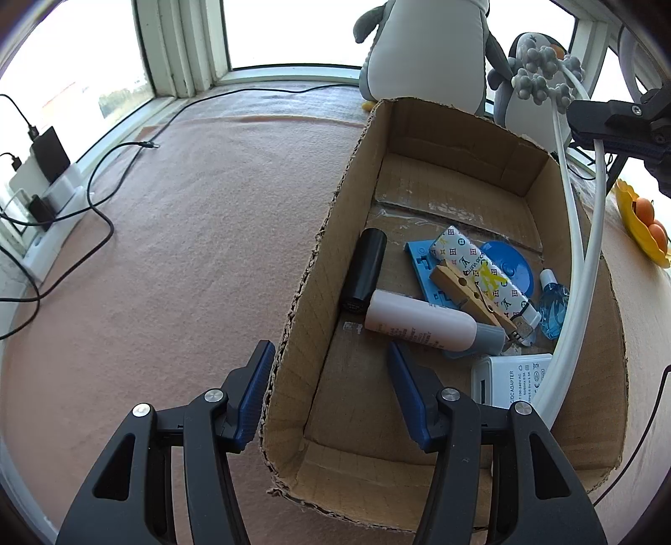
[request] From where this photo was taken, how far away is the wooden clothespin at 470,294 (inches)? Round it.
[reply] 5in.
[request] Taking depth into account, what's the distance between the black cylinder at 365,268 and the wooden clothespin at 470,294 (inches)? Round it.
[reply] 2in.
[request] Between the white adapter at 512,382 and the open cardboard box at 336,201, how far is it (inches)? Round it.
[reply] 5in.
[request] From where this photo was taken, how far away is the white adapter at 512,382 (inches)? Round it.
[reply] 4in.
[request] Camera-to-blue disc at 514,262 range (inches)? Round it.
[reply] 6in.
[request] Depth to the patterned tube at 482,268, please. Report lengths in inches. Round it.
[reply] 5in.
